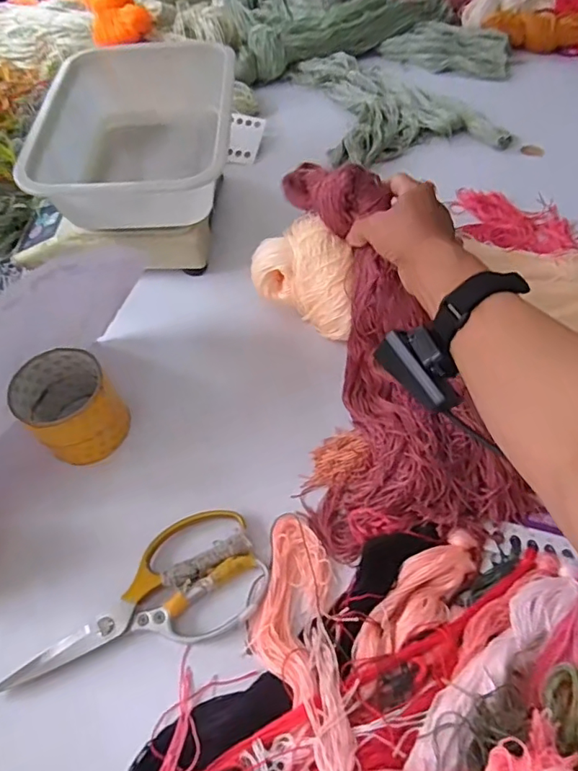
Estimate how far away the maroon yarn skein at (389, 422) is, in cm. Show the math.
Edge pixels: (309, 162), (482, 533)
Physical size ≈ 38.0 cm
Size in pixels = √((482 − 309)² + (533 − 162)²) = 409 px
Focal length ≈ 510 px
Depth = focal length × physical size ÷ size in pixels = 510 × 38.0 ÷ 409 = 47.4 cm
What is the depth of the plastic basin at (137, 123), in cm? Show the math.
Edge pixels: (22, 145), (229, 143)
Physical size ≈ 23.8 cm
Size in pixels = √((229 − 22)² + (145 − 143)²) = 207 px
Depth = focal length × physical size ÷ size in pixels = 510 × 23.8 ÷ 207 = 58.6 cm
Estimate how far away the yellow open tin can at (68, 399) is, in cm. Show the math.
Edge pixels: (28, 360), (115, 450)
Physical size ≈ 11.6 cm
Size in pixels = √((115 − 28)² + (450 − 360)²) = 125 px
Depth = focal length × physical size ÷ size in pixels = 510 × 11.6 ÷ 125 = 47.3 cm
